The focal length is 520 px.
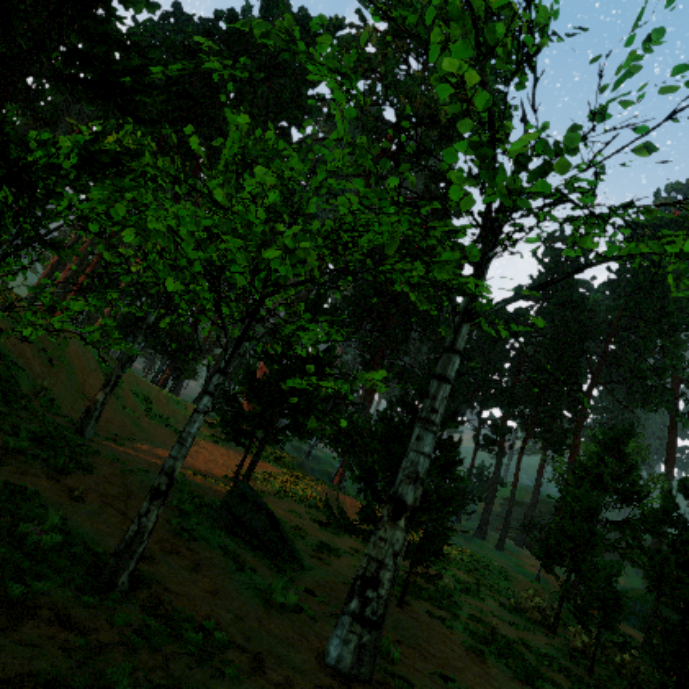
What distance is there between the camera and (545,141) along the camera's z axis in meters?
7.78

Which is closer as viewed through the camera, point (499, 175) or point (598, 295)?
point (499, 175)

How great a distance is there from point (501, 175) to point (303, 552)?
1376cm

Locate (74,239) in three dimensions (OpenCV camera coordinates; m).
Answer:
(-23.33, -9.23, 44.47)

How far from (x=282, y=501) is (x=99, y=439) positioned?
9.50 m

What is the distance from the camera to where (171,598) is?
7957 millimetres

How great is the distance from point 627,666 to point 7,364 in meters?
24.7

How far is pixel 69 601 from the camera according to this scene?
259 inches

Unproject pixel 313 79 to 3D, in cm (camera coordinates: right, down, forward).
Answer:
(-47, -404, 758)

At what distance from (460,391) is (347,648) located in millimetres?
54013

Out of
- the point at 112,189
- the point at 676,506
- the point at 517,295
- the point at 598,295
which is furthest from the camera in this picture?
the point at 598,295

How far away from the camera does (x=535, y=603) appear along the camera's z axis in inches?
966

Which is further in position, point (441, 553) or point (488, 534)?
point (488, 534)

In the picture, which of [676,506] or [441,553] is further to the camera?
[676,506]

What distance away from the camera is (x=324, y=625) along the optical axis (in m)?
10.5

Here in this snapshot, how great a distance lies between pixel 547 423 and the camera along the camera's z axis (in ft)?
186

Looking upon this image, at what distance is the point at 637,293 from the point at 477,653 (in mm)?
59012

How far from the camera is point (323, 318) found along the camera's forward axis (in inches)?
398

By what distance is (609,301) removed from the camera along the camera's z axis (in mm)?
71091

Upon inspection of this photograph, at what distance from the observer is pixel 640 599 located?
1681 inches

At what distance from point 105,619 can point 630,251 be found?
865cm

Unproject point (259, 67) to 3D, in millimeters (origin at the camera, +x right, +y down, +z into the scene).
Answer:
(-7169, -23465, 42028)

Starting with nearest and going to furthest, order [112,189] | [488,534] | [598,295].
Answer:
[112,189] → [488,534] → [598,295]
